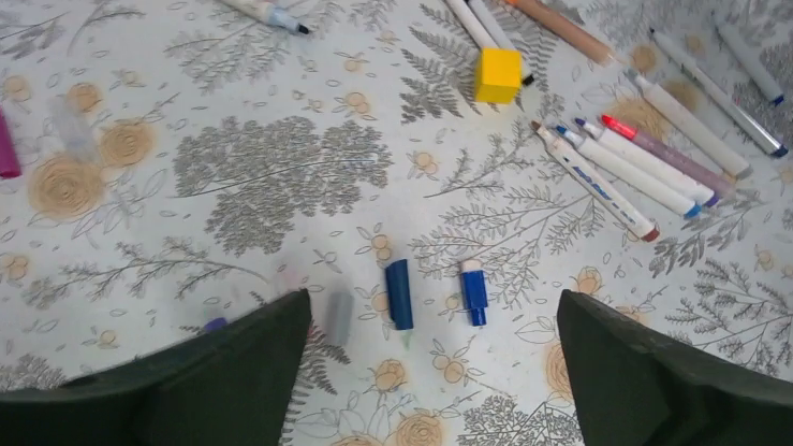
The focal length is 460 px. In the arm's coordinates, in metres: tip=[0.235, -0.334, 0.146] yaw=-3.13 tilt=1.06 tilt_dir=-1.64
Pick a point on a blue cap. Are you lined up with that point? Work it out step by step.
Blue cap: pixel (396, 271)
Going straight down, the gripper lands at: (403, 315)
Error right in the image ≈ -0.005 m
Error up in the image ≈ 0.026 m
Image right, in the arm's axes = (cos(yaw), sin(yaw)) = (cos(-3.13), sin(-3.13)) = (-1.000, -0.012)
Image up, in the arm's axes = (-sin(yaw), cos(yaw)) = (0.012, -1.000)
Move = error right × image right + error up × image up = -0.005 × (-1.000, -0.012) + 0.026 × (0.012, -1.000) = (0.005, -0.026) m
Target = tip + move = (0.235, -0.334) + (0.005, -0.026) = (0.240, -0.360) m
Distance to move = √(0.005² + (-0.026)²) = 0.026 m
Lined up (within 0.02 m)? 0.026 ≥ 0.02, so no
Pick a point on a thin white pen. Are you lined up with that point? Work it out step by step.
Thin white pen: pixel (635, 177)
Going straight down, the gripper lands at: (403, 315)
Error right in the image ≈ 0.155 m
Error up in the image ≈ 0.092 m
Image right, in the arm's axes = (cos(yaw), sin(yaw)) = (cos(-3.13), sin(-3.13)) = (-1.000, -0.012)
Image up, in the arm's axes = (-sin(yaw), cos(yaw)) = (0.012, -1.000)
Move = error right × image right + error up × image up = 0.155 × (-1.000, -0.012) + 0.092 × (0.012, -1.000) = (-0.154, -0.094) m
Target = tip + move = (0.235, -0.334) + (-0.154, -0.094) = (0.081, -0.428) m
Distance to move = √((-0.154)² + (-0.094)²) = 0.180 m
Lined up (within 0.02 m)? 0.180 ≥ 0.02, so no
